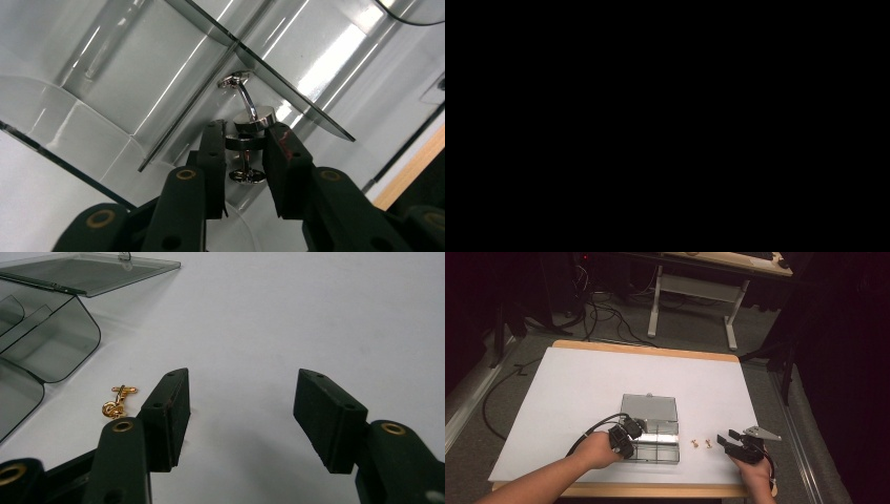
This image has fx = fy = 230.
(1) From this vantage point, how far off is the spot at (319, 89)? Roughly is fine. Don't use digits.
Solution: eleven centimetres
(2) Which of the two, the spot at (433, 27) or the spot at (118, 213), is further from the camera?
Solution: the spot at (433, 27)
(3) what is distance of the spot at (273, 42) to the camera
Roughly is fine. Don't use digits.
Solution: ten centimetres
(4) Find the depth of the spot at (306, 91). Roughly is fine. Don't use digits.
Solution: eleven centimetres
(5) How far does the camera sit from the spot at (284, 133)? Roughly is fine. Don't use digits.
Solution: eight centimetres
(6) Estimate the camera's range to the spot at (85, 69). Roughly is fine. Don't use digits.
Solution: ten centimetres
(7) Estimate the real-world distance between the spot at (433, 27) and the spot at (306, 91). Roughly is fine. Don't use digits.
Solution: six centimetres
